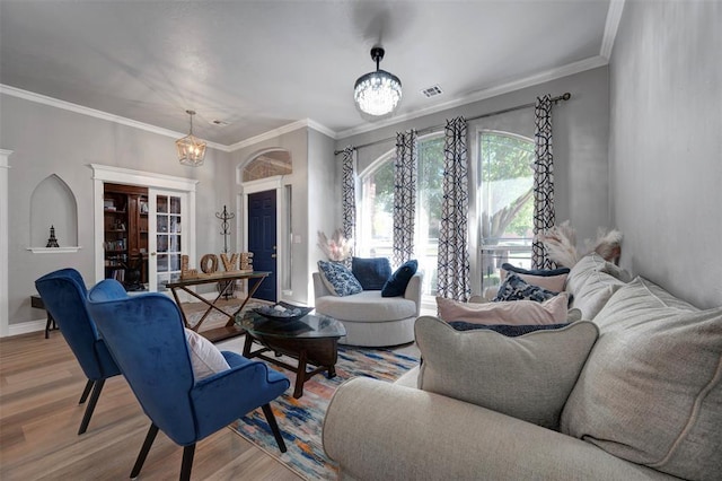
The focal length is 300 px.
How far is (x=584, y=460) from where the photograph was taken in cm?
61

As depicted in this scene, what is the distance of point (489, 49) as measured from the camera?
2963 millimetres

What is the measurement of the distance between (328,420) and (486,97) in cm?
414

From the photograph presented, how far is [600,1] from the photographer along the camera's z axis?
2365mm

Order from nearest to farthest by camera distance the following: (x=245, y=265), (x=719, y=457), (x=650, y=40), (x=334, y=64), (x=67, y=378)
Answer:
(x=719, y=457), (x=650, y=40), (x=67, y=378), (x=334, y=64), (x=245, y=265)

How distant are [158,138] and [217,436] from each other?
4.94m

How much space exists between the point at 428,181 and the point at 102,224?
15.7 ft

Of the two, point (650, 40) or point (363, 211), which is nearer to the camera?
point (650, 40)

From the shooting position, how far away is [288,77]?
3.47 meters

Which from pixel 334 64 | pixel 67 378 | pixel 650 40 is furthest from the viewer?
pixel 334 64

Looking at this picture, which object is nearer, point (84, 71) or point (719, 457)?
point (719, 457)

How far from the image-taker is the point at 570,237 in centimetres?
287

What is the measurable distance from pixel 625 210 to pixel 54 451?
406 centimetres

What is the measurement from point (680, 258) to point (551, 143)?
248 centimetres

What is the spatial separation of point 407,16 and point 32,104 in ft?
15.4

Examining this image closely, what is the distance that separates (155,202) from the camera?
498cm

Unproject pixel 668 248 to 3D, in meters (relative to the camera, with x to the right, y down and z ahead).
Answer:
(1.47, 0.04, 1.42)

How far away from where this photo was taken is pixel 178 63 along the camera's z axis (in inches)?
124

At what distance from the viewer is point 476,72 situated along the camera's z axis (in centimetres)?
338

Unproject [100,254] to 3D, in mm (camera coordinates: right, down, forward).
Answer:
(-3765, 204, 4301)

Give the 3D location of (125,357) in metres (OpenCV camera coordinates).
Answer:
(-0.88, 0.44, 1.11)

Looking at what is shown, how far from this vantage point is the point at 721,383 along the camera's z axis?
1.79 feet

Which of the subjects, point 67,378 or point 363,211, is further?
point 363,211
